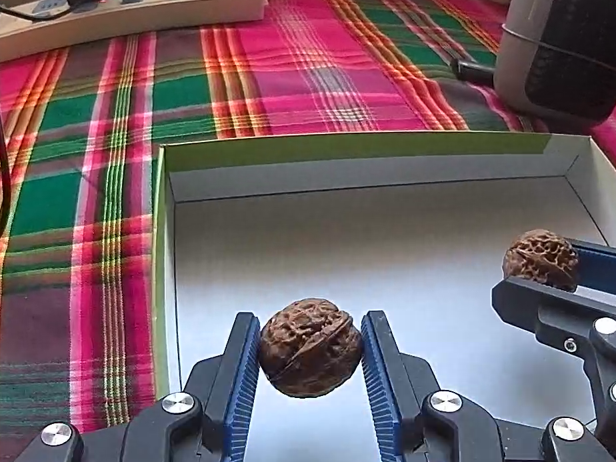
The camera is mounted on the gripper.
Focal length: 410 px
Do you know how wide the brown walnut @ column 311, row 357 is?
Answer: 2.9 centimeters
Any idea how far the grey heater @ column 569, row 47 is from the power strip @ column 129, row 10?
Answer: 32.9 centimeters
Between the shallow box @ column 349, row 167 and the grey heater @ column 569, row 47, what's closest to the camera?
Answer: The shallow box
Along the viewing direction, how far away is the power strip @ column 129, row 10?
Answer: 27.5 centimeters
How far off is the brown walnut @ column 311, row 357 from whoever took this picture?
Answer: 10.5 centimeters
